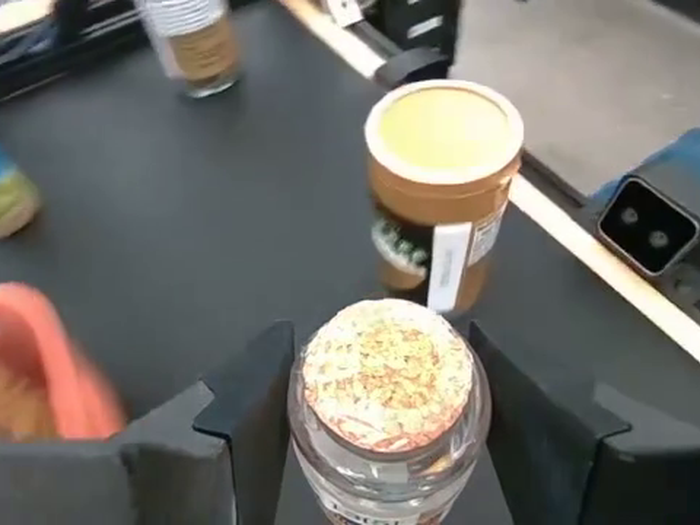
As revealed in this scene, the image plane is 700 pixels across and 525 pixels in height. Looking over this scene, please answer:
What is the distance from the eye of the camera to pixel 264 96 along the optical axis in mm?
380

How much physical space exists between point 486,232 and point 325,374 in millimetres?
131

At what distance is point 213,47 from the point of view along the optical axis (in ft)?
1.173

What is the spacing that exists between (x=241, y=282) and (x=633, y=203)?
218 mm

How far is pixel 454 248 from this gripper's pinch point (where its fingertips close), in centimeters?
9.7

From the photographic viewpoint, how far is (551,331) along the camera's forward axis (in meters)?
0.249

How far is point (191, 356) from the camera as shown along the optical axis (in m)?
0.258

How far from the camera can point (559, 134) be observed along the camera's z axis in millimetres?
1404

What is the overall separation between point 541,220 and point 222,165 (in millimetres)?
219

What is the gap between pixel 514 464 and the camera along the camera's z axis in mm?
82

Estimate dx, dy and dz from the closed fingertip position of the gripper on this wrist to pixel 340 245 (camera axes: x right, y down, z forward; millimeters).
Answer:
(-14, -30, 182)

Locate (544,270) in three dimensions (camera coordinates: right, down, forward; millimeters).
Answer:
(110, 5, 269)

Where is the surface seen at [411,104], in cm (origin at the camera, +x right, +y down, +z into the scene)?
(2.4, -6.3, 18.9)

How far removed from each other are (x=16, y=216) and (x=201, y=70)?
0.170 metres

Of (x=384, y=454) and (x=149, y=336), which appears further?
(x=149, y=336)

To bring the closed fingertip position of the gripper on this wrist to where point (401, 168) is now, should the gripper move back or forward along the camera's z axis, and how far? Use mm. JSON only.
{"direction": "forward", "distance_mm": 61}

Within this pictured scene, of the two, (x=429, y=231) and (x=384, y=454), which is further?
(x=429, y=231)

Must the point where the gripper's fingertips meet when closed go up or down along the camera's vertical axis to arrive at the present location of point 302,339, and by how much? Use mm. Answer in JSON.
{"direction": "down", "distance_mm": 22}

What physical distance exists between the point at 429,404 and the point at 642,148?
154.7 cm

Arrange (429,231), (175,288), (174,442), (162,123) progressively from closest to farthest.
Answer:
(174,442) → (429,231) → (175,288) → (162,123)

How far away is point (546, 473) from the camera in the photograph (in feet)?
0.235

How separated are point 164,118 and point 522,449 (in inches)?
14.80

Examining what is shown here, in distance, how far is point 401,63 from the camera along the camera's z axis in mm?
378

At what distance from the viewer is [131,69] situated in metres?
0.418

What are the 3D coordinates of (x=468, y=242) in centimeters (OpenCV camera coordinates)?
(4.9, -0.8, 19.6)

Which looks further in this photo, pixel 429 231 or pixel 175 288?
pixel 175 288

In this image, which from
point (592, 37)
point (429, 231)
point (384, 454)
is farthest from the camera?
point (592, 37)
